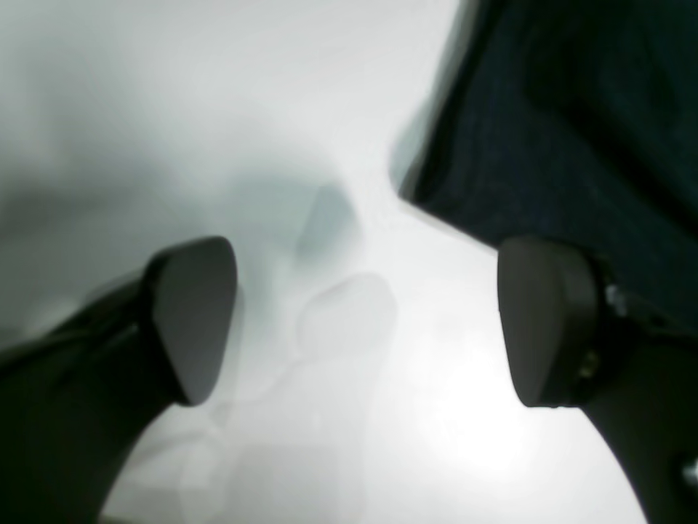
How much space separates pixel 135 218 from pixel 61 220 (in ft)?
0.07

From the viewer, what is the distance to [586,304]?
2.60 inches

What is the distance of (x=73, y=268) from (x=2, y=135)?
0.05 meters

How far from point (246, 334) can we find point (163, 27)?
4.49 inches

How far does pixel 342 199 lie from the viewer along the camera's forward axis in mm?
162

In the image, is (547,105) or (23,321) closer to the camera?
(23,321)

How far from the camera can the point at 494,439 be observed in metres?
0.18

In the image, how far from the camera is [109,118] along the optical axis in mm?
138

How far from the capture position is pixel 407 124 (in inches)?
6.60

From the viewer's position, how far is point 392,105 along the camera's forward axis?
6.53 inches

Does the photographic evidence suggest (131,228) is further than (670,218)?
No

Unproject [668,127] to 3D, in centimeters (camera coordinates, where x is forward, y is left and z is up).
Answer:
(20.8, -17.8, 7.5)

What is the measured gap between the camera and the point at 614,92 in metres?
0.20

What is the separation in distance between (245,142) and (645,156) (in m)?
0.20

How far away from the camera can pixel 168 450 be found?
14.8cm

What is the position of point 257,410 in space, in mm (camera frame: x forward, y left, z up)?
(156, 35, -58)

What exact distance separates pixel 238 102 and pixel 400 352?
119 mm

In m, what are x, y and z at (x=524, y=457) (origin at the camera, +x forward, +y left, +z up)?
(0.182, -0.084, -0.093)

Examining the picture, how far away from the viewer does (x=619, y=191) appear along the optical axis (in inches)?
7.76

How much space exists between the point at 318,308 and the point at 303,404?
3.9cm
